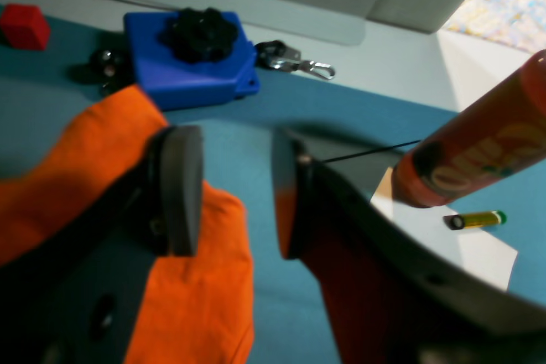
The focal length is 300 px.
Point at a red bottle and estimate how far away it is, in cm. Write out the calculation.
Pixel: (494, 143)
Edges: (480, 98), (521, 170)
Apparent span = sqrt((521 - 480)^2 + (170 - 98)^2) = 83 px
True span: about 5.9 cm
Depth = focal length * true span / apparent span = 300 * 5.9 / 83 = 21.3 cm
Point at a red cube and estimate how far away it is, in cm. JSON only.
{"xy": [25, 25], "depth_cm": 30.0}
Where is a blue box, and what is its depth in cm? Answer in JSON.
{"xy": [189, 60], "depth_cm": 29.0}
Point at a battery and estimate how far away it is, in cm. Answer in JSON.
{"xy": [477, 219], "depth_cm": 29.0}
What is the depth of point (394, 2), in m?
0.396
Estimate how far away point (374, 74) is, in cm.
38.3
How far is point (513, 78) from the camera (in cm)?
20.0
